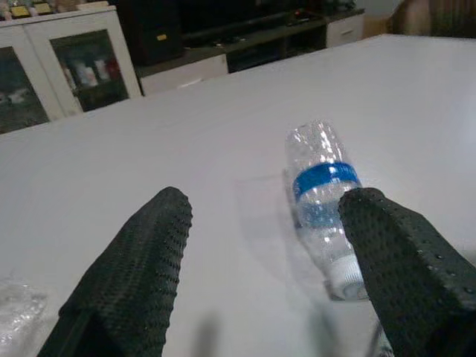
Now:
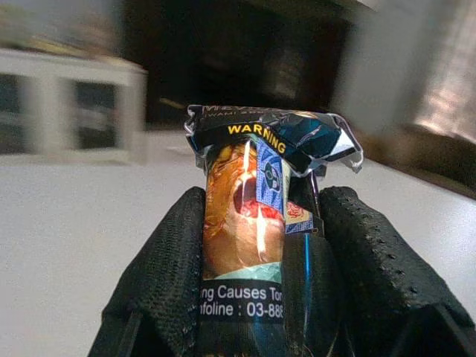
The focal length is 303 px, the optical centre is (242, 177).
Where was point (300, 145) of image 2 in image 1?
moved
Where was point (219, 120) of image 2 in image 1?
moved
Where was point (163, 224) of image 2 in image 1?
on the gripper
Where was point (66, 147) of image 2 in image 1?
[73, 110]
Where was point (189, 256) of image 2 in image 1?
on the gripper
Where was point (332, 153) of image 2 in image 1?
moved
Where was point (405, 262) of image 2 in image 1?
on the gripper
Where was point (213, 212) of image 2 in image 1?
moved
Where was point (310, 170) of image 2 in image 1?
moved
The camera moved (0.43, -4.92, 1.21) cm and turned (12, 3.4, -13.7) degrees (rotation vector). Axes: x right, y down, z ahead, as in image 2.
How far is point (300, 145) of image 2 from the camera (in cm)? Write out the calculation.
Same point in image 1: it moved, so can't triangulate
Estimated depth ≈ 9.4 cm
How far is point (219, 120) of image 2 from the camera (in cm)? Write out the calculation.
Same point in image 1: it moved, so can't triangulate
Estimated depth ≈ 9.1 cm
